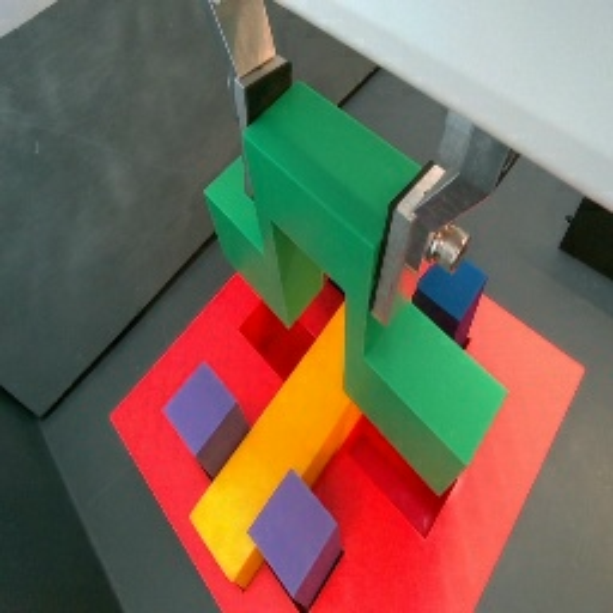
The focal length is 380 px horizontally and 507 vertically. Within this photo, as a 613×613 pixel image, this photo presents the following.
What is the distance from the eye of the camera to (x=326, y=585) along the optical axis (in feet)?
0.670

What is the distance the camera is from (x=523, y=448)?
0.221m

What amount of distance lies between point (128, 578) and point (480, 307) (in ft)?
0.960

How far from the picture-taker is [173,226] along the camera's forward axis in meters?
0.377

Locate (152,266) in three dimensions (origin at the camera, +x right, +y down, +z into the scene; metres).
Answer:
(-0.145, -0.031, 0.369)

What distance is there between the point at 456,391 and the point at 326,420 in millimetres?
79

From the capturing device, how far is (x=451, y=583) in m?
0.197

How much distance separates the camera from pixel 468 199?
3.83 inches

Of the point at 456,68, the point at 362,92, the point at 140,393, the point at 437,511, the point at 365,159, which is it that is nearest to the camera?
the point at 456,68

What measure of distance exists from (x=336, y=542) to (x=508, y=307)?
9.01 inches

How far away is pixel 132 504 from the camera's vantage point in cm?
29.3

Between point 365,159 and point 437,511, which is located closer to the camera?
point 365,159

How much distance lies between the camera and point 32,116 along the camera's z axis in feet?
1.055

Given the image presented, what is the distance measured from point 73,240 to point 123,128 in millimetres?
92

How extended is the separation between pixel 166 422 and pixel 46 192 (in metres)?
0.201

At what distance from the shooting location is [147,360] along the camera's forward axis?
34.8cm

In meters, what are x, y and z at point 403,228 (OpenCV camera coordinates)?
(0.031, -0.018, 0.112)

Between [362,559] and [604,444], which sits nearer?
[362,559]

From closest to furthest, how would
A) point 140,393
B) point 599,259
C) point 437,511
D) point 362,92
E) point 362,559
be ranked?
point 362,559
point 437,511
point 140,393
point 599,259
point 362,92

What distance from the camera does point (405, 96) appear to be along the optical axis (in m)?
0.464

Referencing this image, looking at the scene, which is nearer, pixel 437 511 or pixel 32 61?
pixel 437 511

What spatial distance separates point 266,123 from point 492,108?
0.101 meters

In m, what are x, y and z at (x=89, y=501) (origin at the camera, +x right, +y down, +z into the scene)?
(-0.168, 0.116, 0.298)
